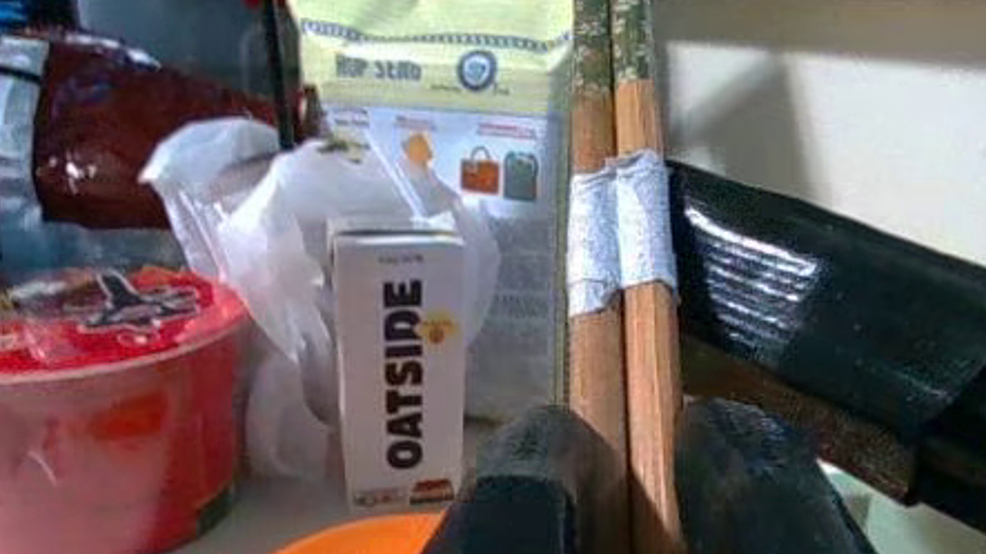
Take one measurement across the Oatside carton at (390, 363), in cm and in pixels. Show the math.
True size: about 4.7 cm
Endpoints: (336, 365), (465, 362)
Size in pixels = sqrt((465 - 336)^2 + (365 - 362)^2) = 129 px
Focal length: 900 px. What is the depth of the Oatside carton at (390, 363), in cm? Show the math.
Depth = focal length * true size / size in pixels = 900 * 4.7 / 129 = 32.8 cm
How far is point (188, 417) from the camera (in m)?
0.317
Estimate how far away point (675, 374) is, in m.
0.106
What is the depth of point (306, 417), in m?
0.347
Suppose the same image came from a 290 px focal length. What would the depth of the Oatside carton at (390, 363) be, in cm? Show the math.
Depth = focal length * true size / size in pixels = 290 * 4.7 / 129 = 10.6 cm
